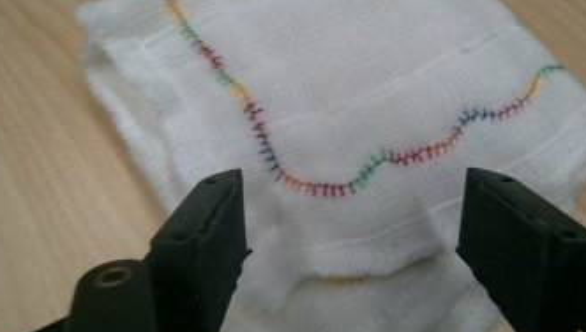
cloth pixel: column 343, row 69
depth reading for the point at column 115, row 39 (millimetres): 150
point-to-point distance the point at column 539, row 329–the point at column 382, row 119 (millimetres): 75
